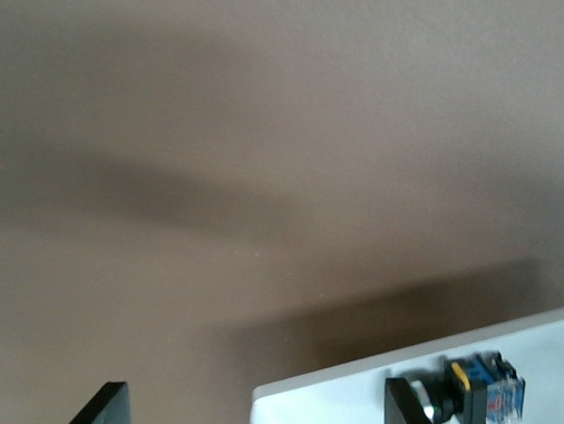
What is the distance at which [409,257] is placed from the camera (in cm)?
33.3

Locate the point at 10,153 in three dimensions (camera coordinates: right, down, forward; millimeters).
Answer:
(-177, -38, 283)

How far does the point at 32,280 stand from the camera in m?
0.32

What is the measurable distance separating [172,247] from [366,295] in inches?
6.13

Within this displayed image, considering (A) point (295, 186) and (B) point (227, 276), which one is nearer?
(A) point (295, 186)

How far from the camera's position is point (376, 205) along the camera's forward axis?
0.31 m

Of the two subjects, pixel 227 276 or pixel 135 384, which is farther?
pixel 135 384

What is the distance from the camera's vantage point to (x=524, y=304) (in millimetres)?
357

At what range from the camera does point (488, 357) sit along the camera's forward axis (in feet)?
0.89

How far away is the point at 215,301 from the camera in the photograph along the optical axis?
0.34 metres

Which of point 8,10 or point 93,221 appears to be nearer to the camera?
point 8,10

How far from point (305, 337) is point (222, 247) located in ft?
0.35

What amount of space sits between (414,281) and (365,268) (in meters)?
0.04

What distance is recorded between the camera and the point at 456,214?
0.32 m

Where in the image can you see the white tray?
[350,422]

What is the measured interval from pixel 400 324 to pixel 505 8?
0.788 feet

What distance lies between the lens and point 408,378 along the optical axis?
0.27m

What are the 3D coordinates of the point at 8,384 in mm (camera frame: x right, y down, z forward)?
(-230, 145, 358)
